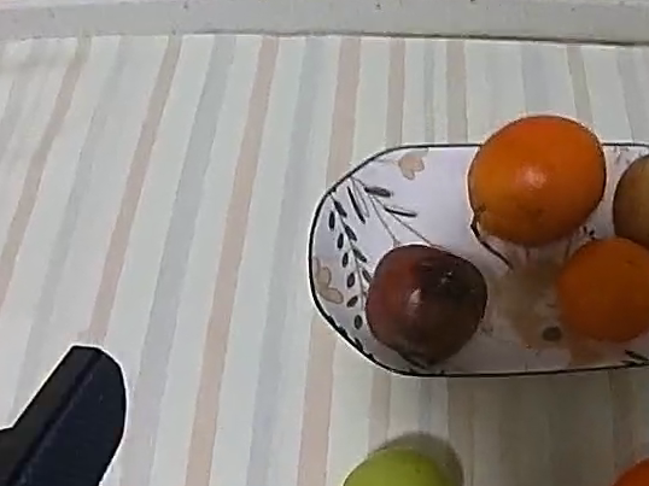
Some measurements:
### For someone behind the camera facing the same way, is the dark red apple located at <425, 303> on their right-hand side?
yes

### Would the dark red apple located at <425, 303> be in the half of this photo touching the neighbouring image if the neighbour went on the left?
no

